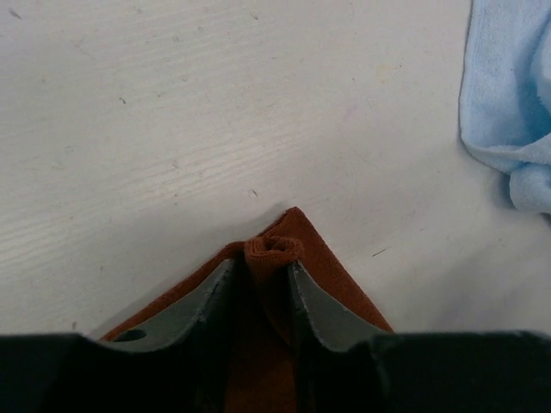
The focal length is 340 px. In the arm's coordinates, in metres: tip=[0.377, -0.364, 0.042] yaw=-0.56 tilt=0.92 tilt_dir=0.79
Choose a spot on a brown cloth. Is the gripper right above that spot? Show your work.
Brown cloth: at (261, 382)
Going straight down, the gripper lands at: (262, 264)
Gap right in the picture: about 0.005 m
Gap up in the picture: about -0.061 m
Picture right, in the arm's axes = (cos(yaw), sin(yaw)) = (cos(-0.56), sin(-0.56)) = (0.847, -0.531)
Picture up, in the arm's axes = (-sin(yaw), cos(yaw)) = (0.531, 0.847)
Move = gap right * picture right + gap up * picture up = 0.005 * (0.847, -0.531) + (-0.061) * (0.531, 0.847) = (-0.028, -0.054) m
Goal = tip + move = (0.377, -0.364) + (-0.028, -0.054) = (0.349, -0.418) m
Length of the move = sqrt((-0.028)^2 + (-0.054)^2) = 0.061 m
Lined up (within 0.02 m)? 0.061 >= 0.02, so no
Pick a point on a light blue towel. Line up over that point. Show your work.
Light blue towel: at (505, 89)
Going straight down, the gripper lands at: (262, 264)
Gap right in the picture: about 0.168 m
Gap up in the picture: about 0.107 m
Picture right, in the arm's axes = (cos(yaw), sin(yaw)) = (cos(-0.56), sin(-0.56)) = (0.847, -0.531)
Picture up, in the arm's axes = (-sin(yaw), cos(yaw)) = (0.531, 0.847)
Move = gap right * picture right + gap up * picture up = 0.168 * (0.847, -0.531) + 0.107 * (0.531, 0.847) = (0.199, 0.001) m
Goal = tip + move = (0.377, -0.364) + (0.199, 0.001) = (0.576, -0.363) m
Length of the move = sqrt(0.199^2 + 0.001^2) = 0.199 m
Lined up before the move (within 0.02 m)? 0.199 >= 0.02, so no
